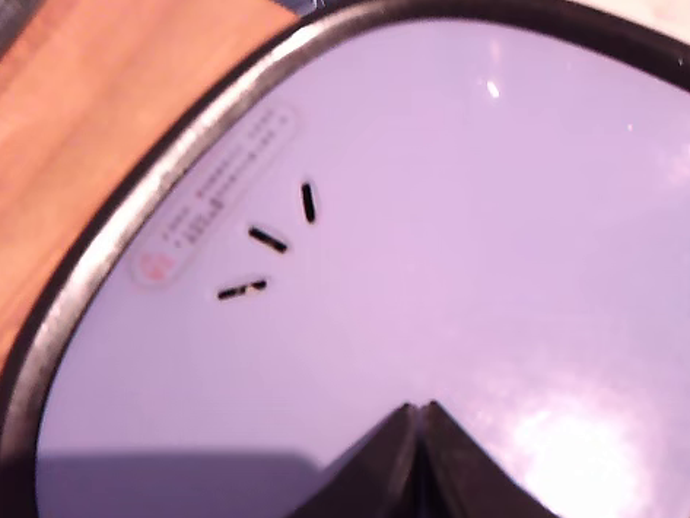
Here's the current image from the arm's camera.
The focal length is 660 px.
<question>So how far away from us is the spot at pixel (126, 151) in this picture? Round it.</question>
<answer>43 cm</answer>
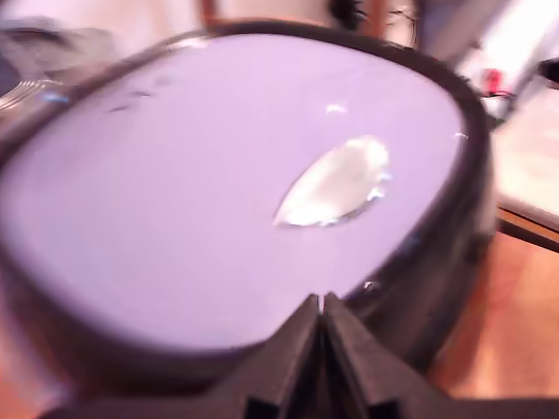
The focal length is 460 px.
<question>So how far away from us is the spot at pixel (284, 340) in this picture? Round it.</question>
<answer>10 cm</answer>
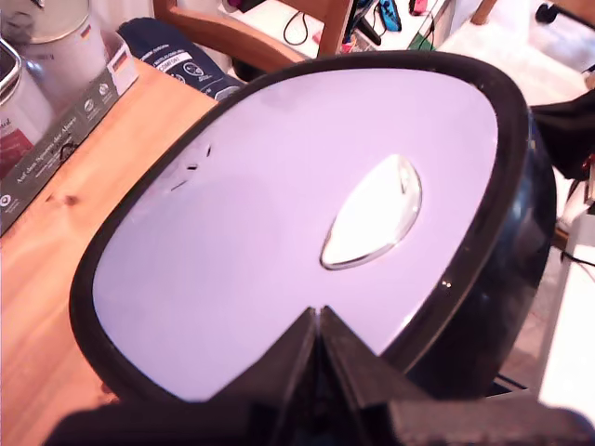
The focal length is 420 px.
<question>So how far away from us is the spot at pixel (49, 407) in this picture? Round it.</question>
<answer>39 cm</answer>
